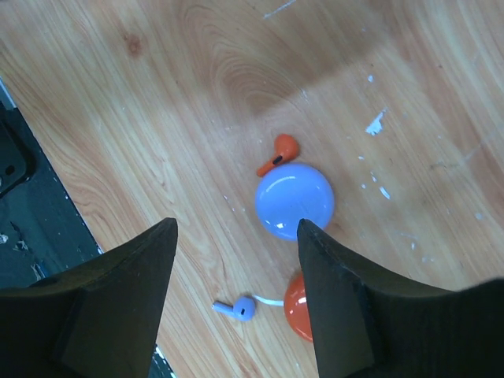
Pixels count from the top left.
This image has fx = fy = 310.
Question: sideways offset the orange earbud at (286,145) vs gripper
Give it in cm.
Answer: right 2.9 cm

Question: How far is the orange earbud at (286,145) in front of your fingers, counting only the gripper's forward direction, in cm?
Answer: 6.3 cm

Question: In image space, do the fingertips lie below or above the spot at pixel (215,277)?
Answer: above

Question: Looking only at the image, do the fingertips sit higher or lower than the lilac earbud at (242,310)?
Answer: higher

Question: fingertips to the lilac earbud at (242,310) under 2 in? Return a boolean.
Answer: false

